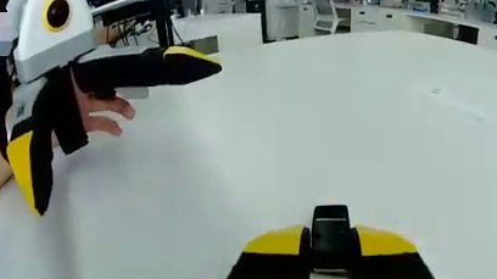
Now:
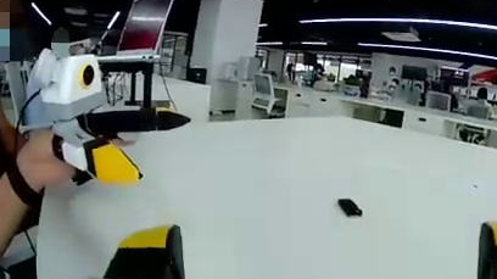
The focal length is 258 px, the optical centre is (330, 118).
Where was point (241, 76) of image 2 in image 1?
[301, 0]
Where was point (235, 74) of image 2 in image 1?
[295, 0]
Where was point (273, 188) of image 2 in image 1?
[215, 158]
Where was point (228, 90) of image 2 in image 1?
[289, 16]
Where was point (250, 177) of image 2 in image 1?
[197, 135]
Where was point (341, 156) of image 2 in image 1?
[379, 84]
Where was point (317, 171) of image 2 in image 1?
[321, 115]
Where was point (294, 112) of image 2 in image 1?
[359, 32]
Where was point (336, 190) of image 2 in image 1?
[335, 164]
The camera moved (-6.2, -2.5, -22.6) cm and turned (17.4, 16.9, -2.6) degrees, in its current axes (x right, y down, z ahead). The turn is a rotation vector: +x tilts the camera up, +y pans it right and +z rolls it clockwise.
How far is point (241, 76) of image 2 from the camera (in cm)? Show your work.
In image 1: (301, 0)
Lens distortion: too large to triangulate
Depth ≈ 427.9 cm
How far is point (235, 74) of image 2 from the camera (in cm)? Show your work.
In image 1: (295, 0)
Lens distortion: too large to triangulate
Depth ≈ 458.8 cm
